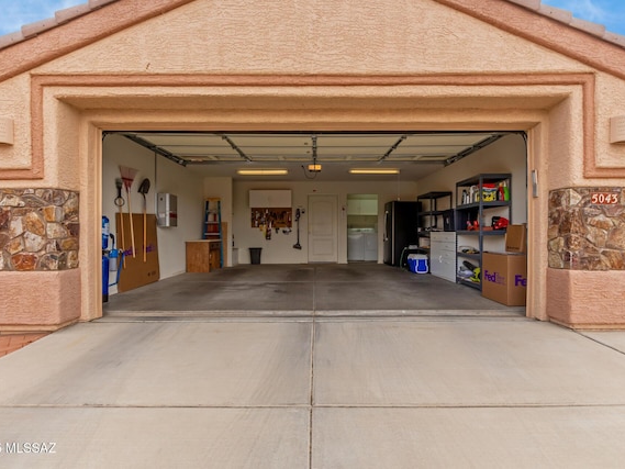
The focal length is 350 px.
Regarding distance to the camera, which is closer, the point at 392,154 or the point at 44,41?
the point at 44,41

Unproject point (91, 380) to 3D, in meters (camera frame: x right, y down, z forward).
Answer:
(-1.49, 0.99, 2.36)

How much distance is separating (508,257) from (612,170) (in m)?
1.47

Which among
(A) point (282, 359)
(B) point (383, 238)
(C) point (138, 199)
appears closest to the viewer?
(A) point (282, 359)

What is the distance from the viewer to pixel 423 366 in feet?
8.44

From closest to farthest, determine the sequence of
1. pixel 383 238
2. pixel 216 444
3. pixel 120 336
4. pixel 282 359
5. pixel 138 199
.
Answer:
1. pixel 216 444
2. pixel 282 359
3. pixel 120 336
4. pixel 138 199
5. pixel 383 238

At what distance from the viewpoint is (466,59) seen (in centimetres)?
340

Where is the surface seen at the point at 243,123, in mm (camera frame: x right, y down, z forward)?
(-777, -1243, 3903)

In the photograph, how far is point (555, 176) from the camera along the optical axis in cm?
364

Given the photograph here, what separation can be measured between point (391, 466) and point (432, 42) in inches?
140

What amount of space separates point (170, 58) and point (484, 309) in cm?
445

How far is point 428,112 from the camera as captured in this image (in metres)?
3.81

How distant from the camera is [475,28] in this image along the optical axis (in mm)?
3387

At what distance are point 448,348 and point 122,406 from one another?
2425mm

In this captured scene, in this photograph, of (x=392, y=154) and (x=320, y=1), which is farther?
(x=392, y=154)

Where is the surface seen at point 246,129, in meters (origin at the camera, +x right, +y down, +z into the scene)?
(-0.76, -1.21, 4.01)

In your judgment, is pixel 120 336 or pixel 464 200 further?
pixel 464 200

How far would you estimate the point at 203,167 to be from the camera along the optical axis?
8.46m

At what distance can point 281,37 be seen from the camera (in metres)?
3.41

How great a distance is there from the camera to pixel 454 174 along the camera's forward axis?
7.73m

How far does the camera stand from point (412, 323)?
3.67 meters

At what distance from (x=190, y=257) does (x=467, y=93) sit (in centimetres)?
703

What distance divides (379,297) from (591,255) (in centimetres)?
251
